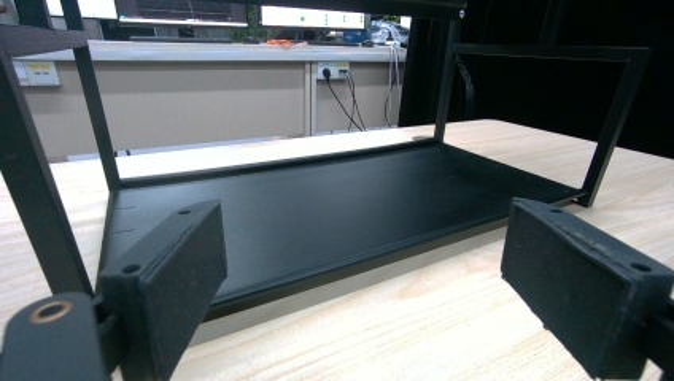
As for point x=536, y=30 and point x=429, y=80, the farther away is point x=429, y=80.
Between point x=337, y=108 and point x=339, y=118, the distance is 0.05 meters.
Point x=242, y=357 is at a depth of 0.16 meters.
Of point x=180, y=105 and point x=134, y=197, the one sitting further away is point x=180, y=105.
